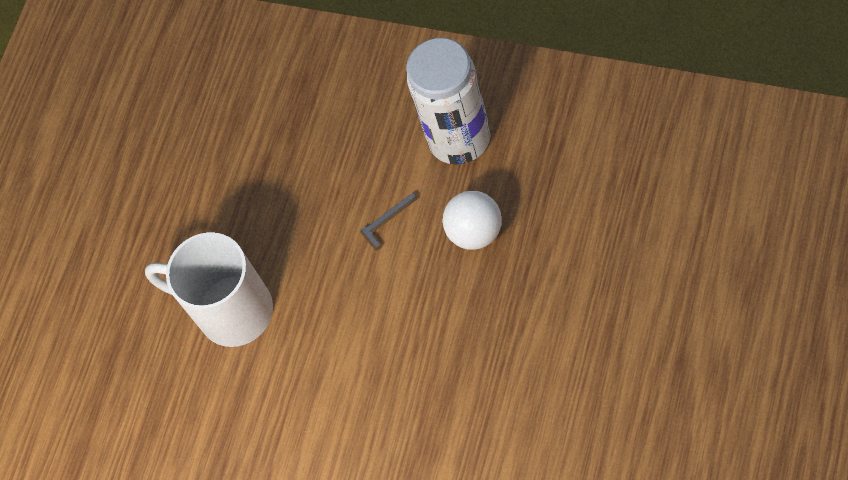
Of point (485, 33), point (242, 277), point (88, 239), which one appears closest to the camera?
point (242, 277)

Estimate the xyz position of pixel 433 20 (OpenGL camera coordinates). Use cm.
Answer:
(1.5, 35.0, -250.2)

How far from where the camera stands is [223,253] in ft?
4.922

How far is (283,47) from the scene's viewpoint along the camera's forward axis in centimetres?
165.5

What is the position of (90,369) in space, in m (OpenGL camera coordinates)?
(-0.327, -0.127, -1.541)

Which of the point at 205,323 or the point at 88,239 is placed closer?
the point at 205,323

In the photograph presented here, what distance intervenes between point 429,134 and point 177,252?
0.268 metres

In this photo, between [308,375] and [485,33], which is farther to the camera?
[485,33]

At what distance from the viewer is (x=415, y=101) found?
147.0 cm

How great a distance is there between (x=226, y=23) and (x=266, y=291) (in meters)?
0.328

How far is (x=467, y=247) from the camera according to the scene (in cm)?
150.1

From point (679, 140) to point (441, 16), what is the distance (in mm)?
1020

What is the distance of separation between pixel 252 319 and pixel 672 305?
397mm

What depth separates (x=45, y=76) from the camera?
1.687m

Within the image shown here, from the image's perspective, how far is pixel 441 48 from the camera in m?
1.451

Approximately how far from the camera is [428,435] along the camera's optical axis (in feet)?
4.792

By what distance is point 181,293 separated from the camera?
1.484 metres

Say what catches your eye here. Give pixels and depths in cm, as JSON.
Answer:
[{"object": "jar", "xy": [448, 100], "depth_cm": 144.8}, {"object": "mug", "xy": [211, 281], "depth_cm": 154.4}]
